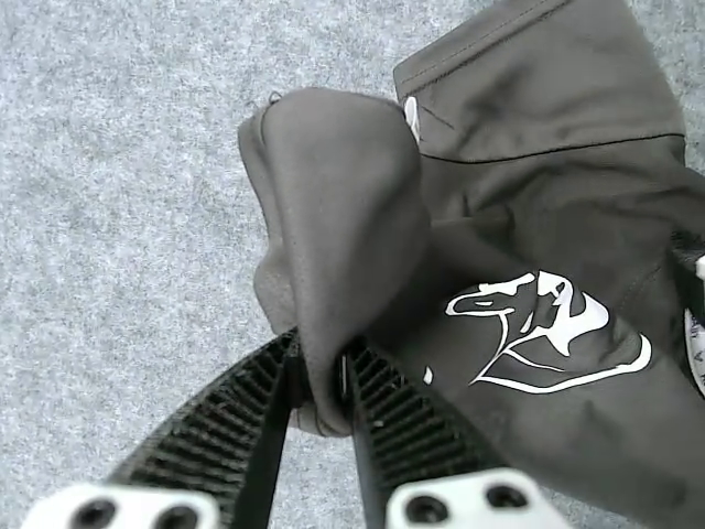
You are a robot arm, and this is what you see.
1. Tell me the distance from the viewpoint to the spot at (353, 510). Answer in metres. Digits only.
0.287
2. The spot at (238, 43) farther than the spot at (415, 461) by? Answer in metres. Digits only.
0.181
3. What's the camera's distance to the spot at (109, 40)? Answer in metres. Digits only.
0.276
